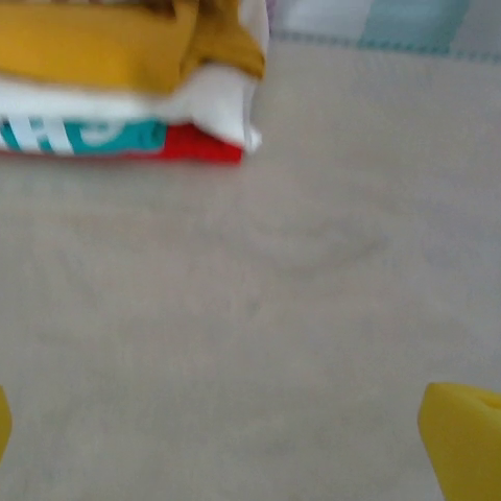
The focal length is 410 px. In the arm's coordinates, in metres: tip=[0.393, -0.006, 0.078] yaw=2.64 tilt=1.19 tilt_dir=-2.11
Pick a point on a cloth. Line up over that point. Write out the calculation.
Cloth: at (122, 47)
Spot straight below the gripper: (197, 476)
Error right in the image ≈ -0.043 m
Error up in the image ≈ 0.167 m
Image right, in the arm's axes = (cos(yaw), sin(yaw)) = (cos(2.64), sin(2.64)) = (-0.877, 0.481)
Image up, in the arm's axes = (-sin(yaw), cos(yaw)) = (-0.481, -0.877)
Move = error right * image right + error up * image up = -0.043 * (-0.877, 0.481) + 0.167 * (-0.481, -0.877) = (-0.043, -0.167) m
New position = tip + move = (0.393, -0.006) + (-0.043, -0.167) = (0.350, -0.173) m
Distance to move = sqrt((-0.043)^2 + (-0.167)^2) = 0.172 m
Lined up already (within 0.02 m)? 0.172 >= 0.02, so no
